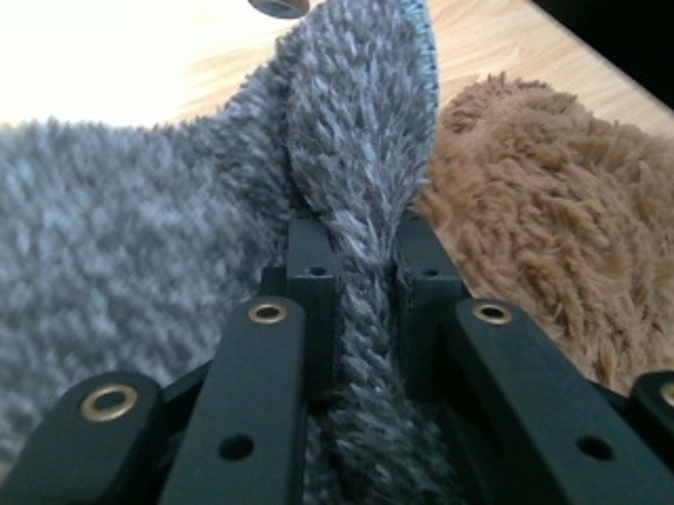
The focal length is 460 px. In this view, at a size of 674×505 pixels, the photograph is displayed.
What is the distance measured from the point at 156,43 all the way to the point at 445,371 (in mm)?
288

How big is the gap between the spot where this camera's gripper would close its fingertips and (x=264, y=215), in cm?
3.1

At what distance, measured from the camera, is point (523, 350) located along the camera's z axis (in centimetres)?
6.7

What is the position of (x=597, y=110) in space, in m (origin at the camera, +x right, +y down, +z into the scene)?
(0.212, -0.116, 0.377)

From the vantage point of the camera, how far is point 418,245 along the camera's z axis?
96mm

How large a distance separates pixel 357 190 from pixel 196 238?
0.05m

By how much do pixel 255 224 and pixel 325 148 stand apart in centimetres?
3.6

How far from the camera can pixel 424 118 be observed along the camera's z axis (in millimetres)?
114

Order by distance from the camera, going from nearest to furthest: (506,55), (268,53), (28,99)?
(28,99) → (268,53) → (506,55)

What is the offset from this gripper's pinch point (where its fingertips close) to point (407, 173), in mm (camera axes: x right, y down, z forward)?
(15, -14, 2)

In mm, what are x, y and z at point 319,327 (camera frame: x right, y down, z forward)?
(-3, 14, 85)

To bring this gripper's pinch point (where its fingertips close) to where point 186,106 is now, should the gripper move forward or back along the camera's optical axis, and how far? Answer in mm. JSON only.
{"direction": "forward", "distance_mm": 157}

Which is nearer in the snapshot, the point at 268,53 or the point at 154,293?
the point at 154,293

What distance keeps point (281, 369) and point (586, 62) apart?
1.513ft

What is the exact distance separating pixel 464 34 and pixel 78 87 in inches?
11.81

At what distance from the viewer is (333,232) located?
0.10 metres

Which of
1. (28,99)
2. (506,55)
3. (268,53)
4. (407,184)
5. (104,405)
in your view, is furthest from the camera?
(506,55)

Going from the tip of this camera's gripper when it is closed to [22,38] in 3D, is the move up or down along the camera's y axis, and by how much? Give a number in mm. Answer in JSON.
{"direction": "up", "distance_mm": 120}

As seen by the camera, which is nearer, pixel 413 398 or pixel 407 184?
pixel 413 398

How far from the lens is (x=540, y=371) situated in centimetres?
6.3

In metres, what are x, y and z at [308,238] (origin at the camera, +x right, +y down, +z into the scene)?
(-0.006, -0.003, 0.096)

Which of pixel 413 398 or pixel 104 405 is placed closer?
pixel 104 405

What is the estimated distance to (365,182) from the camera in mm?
101

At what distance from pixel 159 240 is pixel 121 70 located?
0.19m

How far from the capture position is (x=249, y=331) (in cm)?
7.2

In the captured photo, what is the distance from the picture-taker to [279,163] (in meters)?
0.12

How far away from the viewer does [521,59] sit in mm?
388
